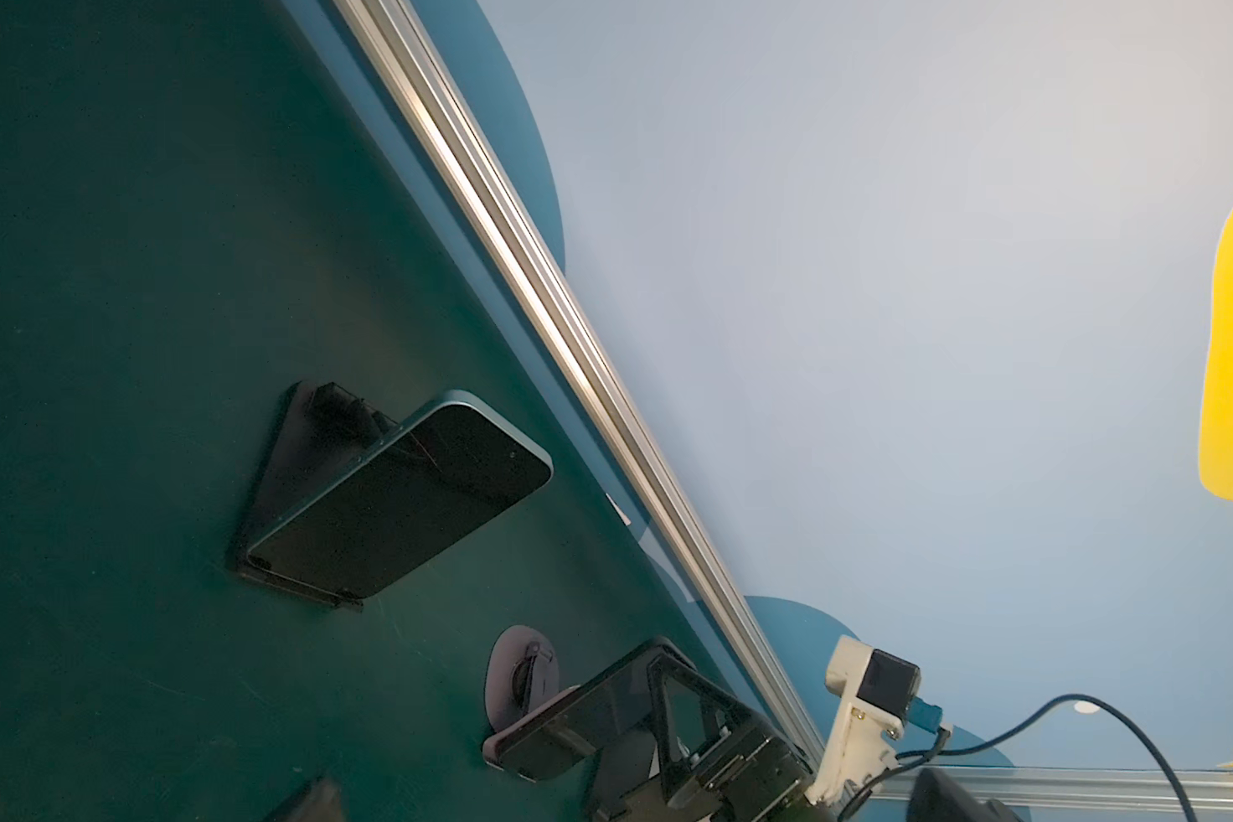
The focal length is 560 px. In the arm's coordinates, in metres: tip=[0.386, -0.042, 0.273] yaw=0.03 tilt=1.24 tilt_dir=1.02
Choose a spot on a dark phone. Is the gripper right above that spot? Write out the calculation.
Dark phone: at (456, 467)
Spot straight below the gripper: (53, 784)
Offset right in the image ≈ 0.064 m
Offset up in the image ≈ 0.117 m
Image right, in the arm's axes = (cos(yaw), sin(yaw)) = (cos(0.03), sin(0.03)) = (1.000, 0.030)
Image up, in the arm's axes = (-sin(yaw), cos(yaw)) = (-0.030, 1.000)
Move = offset right × image right + offset up × image up = 0.064 × (1.000, 0.030) + 0.117 × (-0.030, 1.000) = (0.060, 0.119) m
Target = tip + move = (0.386, -0.042) + (0.060, 0.119) = (0.446, 0.077) m
Distance to move = √(0.060² + 0.119²) = 0.133 m
Lined up (within 0.02 m)? 0.133 ≥ 0.02, so no
